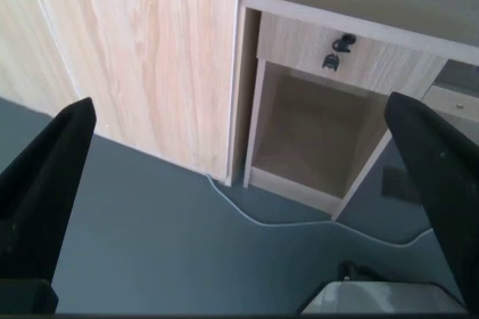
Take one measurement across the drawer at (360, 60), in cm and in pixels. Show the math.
Actual span ≈ 29.7 cm
Edges: (259, 31), (433, 81)
Span in the image = √((433 - 259)² + (81 - 31)²) = 181 px
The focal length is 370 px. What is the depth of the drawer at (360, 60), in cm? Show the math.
Depth = focal length × actual span / span in the image = 370 × 29.7 / 181 = 60.7 cm
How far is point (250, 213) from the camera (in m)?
1.124
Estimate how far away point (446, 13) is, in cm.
56.4
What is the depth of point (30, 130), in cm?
130.8
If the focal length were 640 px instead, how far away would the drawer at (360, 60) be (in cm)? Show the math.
Depth = focal length × actual span / span in the image = 640 × 29.7 / 181 = 105.0 cm
